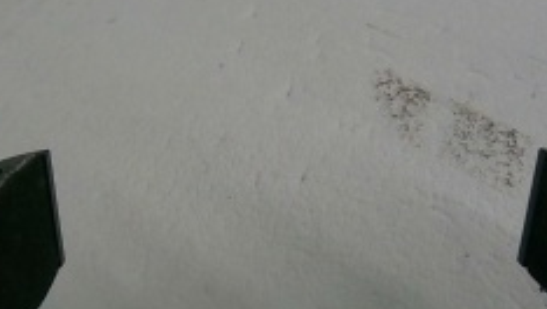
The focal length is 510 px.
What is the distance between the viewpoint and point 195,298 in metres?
0.133

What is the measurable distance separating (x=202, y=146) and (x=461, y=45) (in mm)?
96

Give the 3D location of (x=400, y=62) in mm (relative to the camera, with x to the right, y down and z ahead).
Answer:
(43, -32, 177)

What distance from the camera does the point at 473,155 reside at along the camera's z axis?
0.155 metres

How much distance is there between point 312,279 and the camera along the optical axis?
0.135 metres

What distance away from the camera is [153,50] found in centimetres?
18.5

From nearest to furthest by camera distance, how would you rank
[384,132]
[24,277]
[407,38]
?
[24,277], [384,132], [407,38]

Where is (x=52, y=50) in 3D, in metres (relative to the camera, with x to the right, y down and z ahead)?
(-0.084, -0.040, 0.188)

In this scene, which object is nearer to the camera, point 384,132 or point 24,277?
point 24,277

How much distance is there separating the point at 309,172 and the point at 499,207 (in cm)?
5.3

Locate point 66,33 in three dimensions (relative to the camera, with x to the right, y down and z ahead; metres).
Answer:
(-0.081, -0.047, 0.193)

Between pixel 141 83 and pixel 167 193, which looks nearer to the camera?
pixel 167 193

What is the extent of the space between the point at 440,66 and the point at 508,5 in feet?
0.135

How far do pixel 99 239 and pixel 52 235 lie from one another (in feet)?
0.176

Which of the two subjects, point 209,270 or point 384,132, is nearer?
point 209,270

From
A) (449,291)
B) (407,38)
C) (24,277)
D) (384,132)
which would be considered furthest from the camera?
(407,38)

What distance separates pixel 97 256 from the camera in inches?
5.54

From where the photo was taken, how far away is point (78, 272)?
0.138 m

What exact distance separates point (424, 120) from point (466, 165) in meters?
0.019

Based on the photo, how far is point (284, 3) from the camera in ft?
0.647

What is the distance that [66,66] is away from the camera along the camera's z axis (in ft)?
0.599

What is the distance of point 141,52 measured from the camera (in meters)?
0.185
